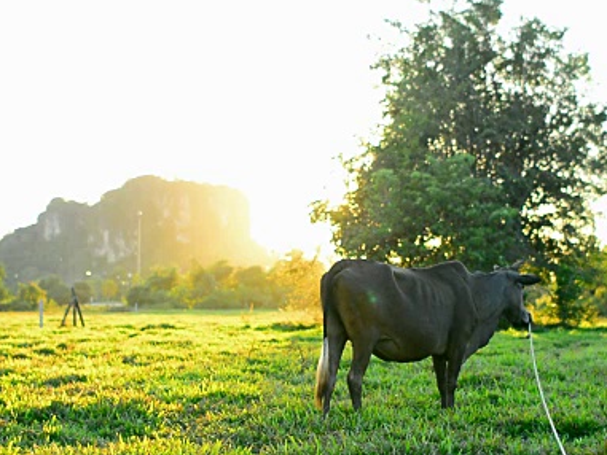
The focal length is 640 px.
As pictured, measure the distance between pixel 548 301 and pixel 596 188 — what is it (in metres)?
5.25

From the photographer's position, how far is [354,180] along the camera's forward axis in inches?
959

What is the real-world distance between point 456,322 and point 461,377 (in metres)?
2.46

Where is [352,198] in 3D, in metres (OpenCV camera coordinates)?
(1.88, -1.10, 23.93)

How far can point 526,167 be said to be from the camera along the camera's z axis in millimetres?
23372

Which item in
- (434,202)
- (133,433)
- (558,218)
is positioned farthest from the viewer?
(558,218)

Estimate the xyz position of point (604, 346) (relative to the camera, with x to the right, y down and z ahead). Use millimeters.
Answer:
(7548, 2969, 15408)

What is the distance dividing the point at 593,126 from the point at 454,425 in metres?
20.1

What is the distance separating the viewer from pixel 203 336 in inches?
791

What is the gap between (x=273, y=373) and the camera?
10.7m

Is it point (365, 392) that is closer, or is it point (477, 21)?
point (365, 392)

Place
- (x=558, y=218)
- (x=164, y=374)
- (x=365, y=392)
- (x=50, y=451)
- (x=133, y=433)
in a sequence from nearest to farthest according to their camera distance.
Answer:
(x=50, y=451), (x=133, y=433), (x=365, y=392), (x=164, y=374), (x=558, y=218)

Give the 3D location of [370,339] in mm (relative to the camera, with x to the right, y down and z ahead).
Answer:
(729, 1214, 6849)

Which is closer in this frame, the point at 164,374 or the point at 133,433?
the point at 133,433

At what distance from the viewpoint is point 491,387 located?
8.89m

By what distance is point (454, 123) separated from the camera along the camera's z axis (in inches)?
935

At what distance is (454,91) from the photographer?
2330 cm

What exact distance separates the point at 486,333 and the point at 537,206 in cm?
1671

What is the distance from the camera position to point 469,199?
20141 millimetres

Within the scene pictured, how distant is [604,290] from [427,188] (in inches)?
1199

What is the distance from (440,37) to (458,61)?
1.33 m

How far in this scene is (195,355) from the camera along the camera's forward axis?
13587mm

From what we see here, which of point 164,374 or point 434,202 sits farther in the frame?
point 434,202
